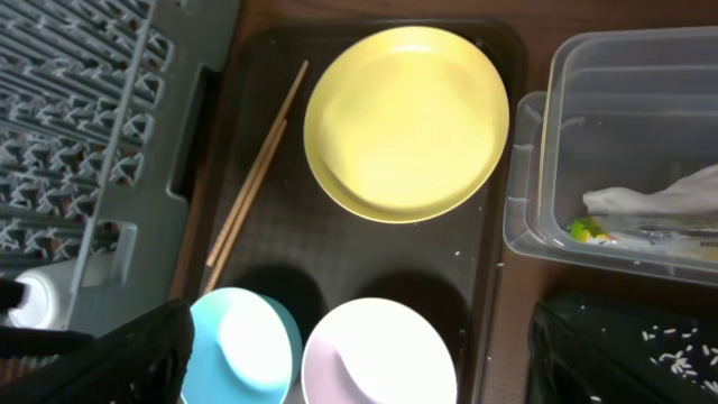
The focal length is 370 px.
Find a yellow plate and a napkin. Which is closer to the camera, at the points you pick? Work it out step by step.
Yellow plate: pixel (405, 121), depth ≈ 34.6 cm
Napkin: pixel (662, 202), depth ≈ 25.4 cm
Compare the depths: 25.4 < 34.6
Answer: napkin
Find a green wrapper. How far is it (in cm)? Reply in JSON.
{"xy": [589, 229], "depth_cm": 24.9}
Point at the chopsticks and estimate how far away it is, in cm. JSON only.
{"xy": [257, 178], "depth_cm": 38.1}
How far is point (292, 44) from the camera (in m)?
0.400
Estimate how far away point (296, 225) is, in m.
0.363
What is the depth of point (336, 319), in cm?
29.3
